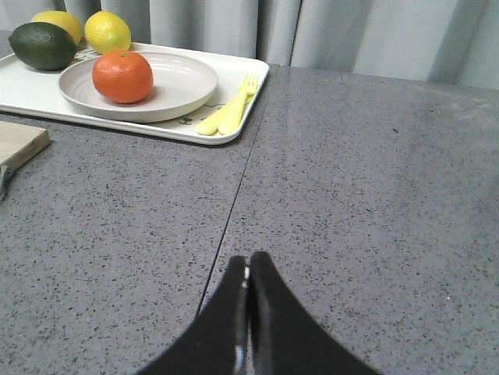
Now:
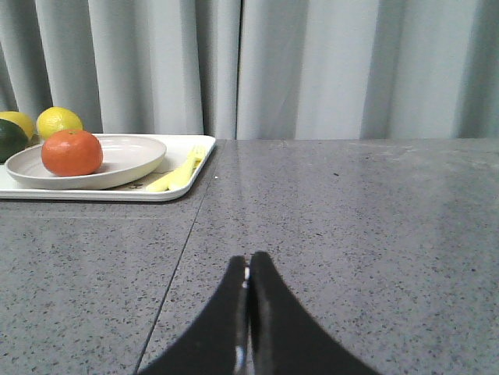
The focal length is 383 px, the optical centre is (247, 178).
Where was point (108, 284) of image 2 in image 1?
[161, 242]
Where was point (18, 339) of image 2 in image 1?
[80, 293]
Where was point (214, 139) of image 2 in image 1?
[267, 66]
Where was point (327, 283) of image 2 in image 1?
[372, 275]
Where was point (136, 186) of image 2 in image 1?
[185, 121]
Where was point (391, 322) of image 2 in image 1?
[432, 331]
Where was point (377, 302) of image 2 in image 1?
[420, 305]
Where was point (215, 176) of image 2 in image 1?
[266, 116]
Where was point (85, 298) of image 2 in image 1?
[139, 254]
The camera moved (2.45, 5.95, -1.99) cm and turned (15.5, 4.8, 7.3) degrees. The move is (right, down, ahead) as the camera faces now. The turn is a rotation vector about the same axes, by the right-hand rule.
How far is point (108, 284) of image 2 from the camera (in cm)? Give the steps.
In image 1: (161, 242)
Lens distortion: small
With the camera's turn undone = (161, 242) rotated by (-15.5, -4.8, -7.3) degrees = (134, 374)
Disparity in y = 374 - 284 = 90 px
Pixels from centre = 374 - 178 = 196 px
Depth = (focal length * move down - pixels from centre * move ahead) / disparity = (383 * 5.95 - 196 * (-1.99)) / 90 = (2278.85 - (-390.04)) / 90 = 2668.89 / 90 = 29.7 cm
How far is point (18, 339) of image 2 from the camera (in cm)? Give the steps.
In image 1: (80, 293)
Lens distortion: small
With the camera's turn undone = (80, 293) rotated by (-15.5, -4.8, -7.3) degrees = (39, 456)
Disparity in y = 456 - 339 = 117 px
Pixels from centre = 456 - 178 = 278 px
Depth = (focal length * move down - pixels from centre * move ahead) / disparity = (383 * 5.95 - 278 * (-1.99)) / 117 = (2278.85 - (-553.22)) / 117 = 2832.07 / 117 = 24.2 cm
